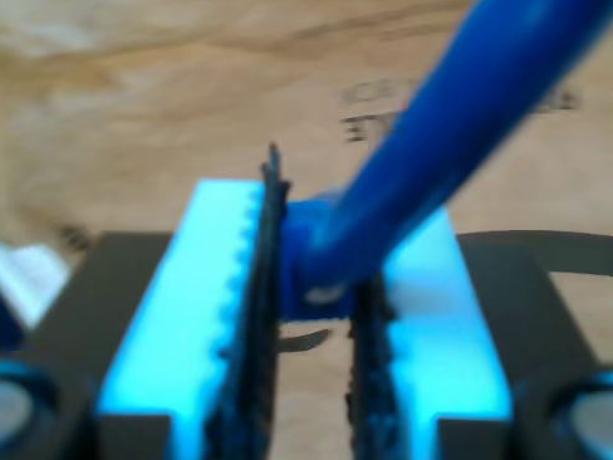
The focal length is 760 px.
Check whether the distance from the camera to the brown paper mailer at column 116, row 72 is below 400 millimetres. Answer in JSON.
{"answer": true}
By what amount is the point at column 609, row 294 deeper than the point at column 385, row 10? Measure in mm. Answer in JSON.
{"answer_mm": 61}
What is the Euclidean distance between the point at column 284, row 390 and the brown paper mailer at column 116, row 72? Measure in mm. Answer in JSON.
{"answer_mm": 197}
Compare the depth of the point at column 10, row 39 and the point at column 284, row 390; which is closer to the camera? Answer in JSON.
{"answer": "point at column 10, row 39"}
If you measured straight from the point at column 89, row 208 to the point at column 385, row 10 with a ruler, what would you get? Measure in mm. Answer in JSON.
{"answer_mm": 172}
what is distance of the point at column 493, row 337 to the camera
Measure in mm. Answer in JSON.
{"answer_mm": 75}
